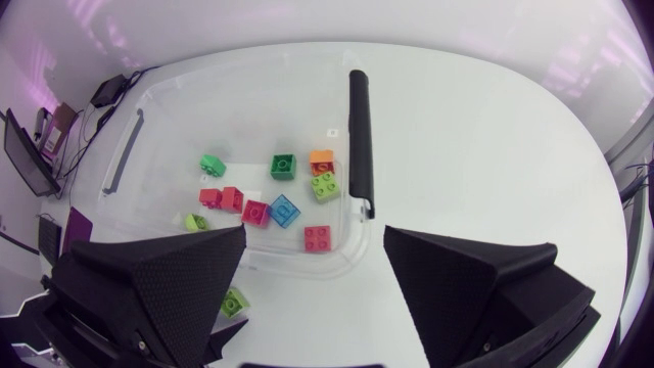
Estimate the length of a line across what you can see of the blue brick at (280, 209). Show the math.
True size ≈ 3.5 cm
Opposite edges: (273, 202), (292, 221)
Apparent size = √((292 − 273)² + (221 − 202)²) = 27 px
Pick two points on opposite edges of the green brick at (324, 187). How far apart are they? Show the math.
True size ≈ 3.4 cm
Opposite edges: (320, 174), (329, 198)
Apparent size = √((329 − 320)² + (198 − 174)²) = 26 px
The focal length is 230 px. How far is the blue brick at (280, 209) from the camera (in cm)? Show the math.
Distance = focal length × true size / apparent size = 230 × 3.5 / 27 = 29.8 cm
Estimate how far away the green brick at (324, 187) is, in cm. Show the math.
Distance = focal length × true size / apparent size = 230 × 3.4 / 26 = 30.1 cm
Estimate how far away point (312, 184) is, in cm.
30.8
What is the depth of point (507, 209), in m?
0.262
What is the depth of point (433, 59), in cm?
41.3
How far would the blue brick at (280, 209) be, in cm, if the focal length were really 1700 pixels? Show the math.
Distance = focal length × true size / apparent size = 1700 × 3.5 / 27 = 220.4 cm
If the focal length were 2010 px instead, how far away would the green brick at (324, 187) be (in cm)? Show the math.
Distance = focal length × true size / apparent size = 2010 × 3.4 / 26 = 262.8 cm
